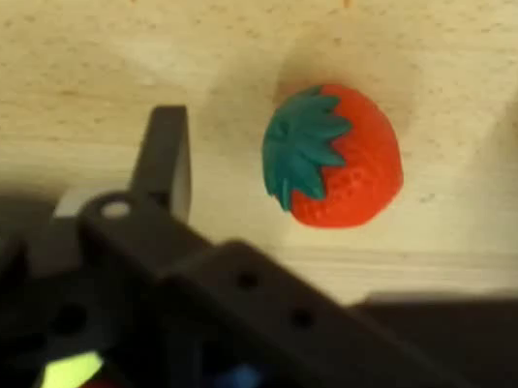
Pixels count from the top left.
Question: Give your best guess for how wide the strawberry located at x=333, y=174 is. Give it in cm. Return JSON.
Answer: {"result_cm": 4.1}

Question: What's the distance from my viewpoint to the strawberry located at x=333, y=174? Give it in cm. Return JSON.
Answer: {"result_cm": 20.3}

